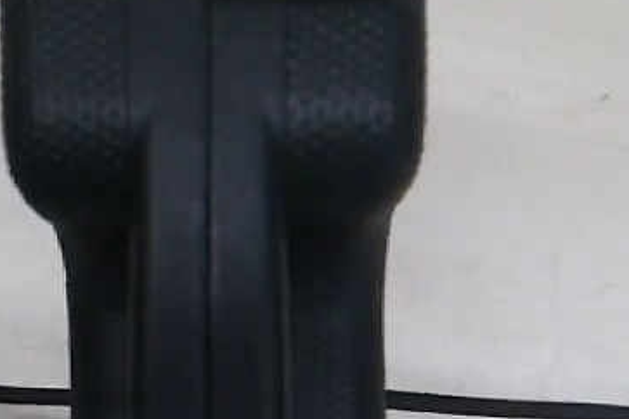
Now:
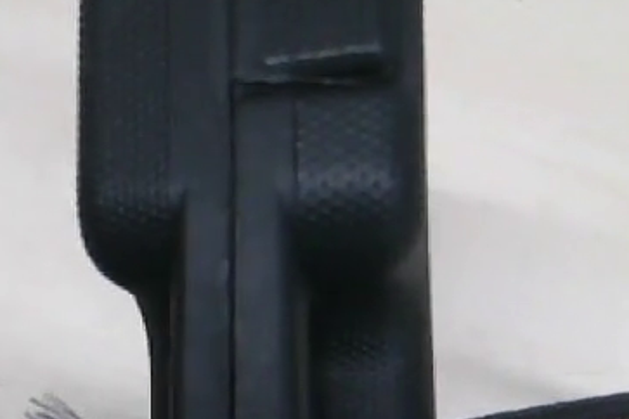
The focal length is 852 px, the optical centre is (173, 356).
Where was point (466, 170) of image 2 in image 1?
hidden
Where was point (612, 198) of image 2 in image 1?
[446, 94]
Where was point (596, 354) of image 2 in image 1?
[445, 255]
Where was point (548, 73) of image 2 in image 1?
out of view
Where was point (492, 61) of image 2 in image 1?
out of view
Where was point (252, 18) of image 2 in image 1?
out of view
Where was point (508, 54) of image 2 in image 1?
out of view
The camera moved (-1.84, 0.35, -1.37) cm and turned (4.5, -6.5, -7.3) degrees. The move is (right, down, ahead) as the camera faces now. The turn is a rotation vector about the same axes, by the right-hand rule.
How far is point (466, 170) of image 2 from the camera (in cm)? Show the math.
Same point in image 1: hidden, so can't triangulate
Depth by eye ≈ 33.9 cm
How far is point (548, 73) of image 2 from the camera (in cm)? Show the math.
Same point in image 1: out of view, so can't triangulate
Depth by eye ≈ 33.8 cm
